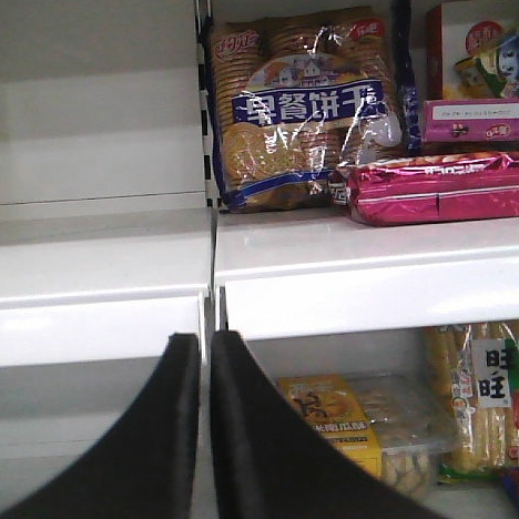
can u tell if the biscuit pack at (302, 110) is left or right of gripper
right
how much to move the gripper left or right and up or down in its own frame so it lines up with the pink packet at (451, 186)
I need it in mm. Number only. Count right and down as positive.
[160, 26]
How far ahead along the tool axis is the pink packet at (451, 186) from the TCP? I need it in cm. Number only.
23.6
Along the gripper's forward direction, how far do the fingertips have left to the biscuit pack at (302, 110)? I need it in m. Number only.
0.416
